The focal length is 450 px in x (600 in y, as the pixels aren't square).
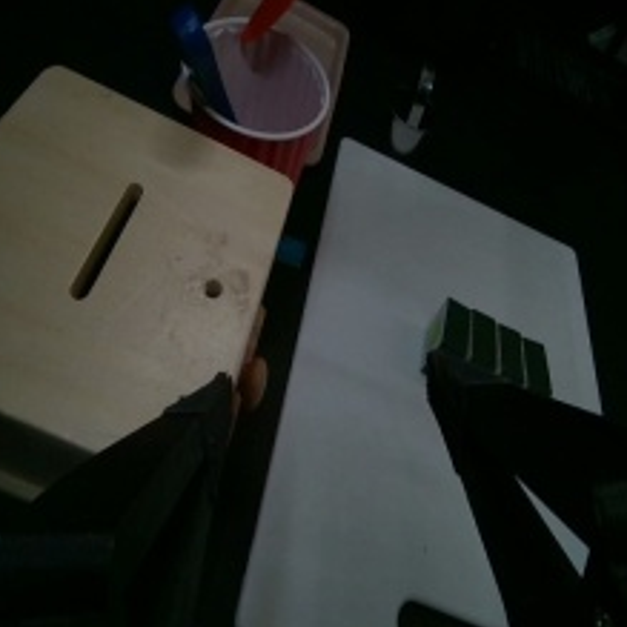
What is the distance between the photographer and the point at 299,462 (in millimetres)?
312

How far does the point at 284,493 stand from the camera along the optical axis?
0.984ft

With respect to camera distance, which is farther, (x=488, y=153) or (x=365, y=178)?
(x=488, y=153)

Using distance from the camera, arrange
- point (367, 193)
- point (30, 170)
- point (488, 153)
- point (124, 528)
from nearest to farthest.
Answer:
point (124, 528) → point (30, 170) → point (367, 193) → point (488, 153)

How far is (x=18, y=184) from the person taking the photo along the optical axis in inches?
8.50

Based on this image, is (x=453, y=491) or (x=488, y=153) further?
(x=488, y=153)

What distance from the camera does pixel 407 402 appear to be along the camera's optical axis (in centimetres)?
35.7

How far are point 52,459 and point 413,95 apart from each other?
40.7cm

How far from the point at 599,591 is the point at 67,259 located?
0.708 feet

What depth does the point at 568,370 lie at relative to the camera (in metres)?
0.422

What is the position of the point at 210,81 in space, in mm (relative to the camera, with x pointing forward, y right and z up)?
(252, -58, 99)

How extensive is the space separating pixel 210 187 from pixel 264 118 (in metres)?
0.142

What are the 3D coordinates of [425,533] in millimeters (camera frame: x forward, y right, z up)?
(314, 79, -117)

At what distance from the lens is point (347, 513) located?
305 millimetres

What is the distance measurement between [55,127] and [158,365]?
12.3cm

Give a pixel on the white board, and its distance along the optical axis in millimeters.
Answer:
(413,488), 326 millimeters

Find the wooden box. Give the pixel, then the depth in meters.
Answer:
(98,259), 0.216 meters

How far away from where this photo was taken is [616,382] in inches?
17.09

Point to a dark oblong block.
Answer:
(491,359)

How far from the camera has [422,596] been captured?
0.295 meters
